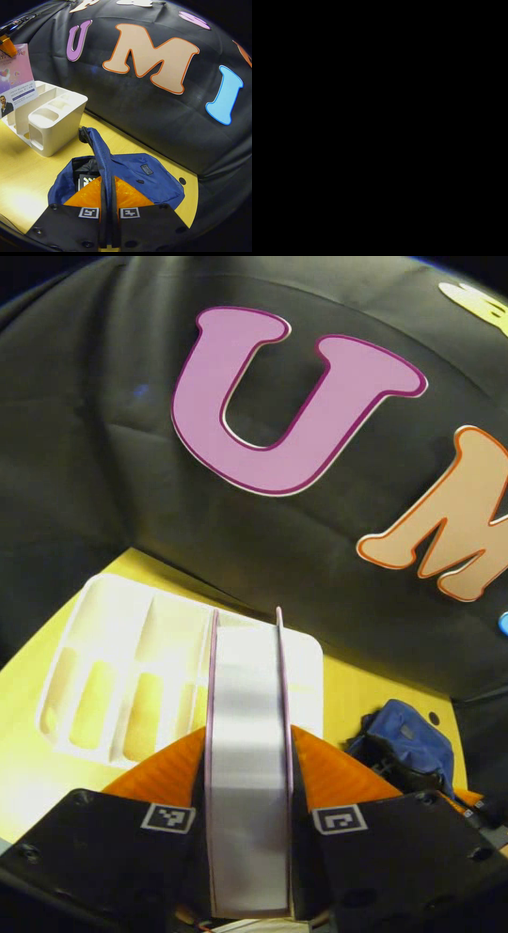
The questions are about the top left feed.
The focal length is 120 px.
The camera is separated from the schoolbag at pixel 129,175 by 34.4cm.
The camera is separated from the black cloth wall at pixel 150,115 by 51.1cm.
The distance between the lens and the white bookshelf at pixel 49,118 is 29.5cm.
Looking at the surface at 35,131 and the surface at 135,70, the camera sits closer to the surface at 35,131.
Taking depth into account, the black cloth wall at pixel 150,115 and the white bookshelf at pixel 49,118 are 41.7cm apart.
